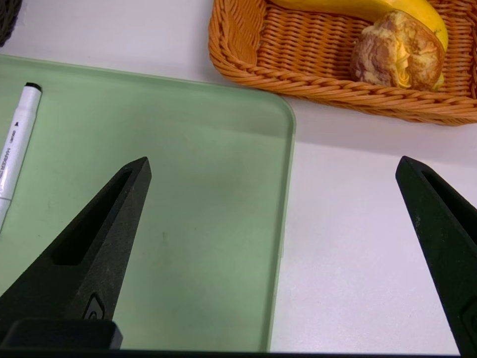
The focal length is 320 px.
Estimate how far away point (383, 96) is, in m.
0.25
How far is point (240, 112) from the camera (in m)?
0.33
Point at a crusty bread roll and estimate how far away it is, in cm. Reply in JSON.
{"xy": [399, 52], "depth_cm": 26.4}
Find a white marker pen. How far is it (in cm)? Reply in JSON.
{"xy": [11, 160], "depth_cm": 29.8}
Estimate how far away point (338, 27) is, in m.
0.34
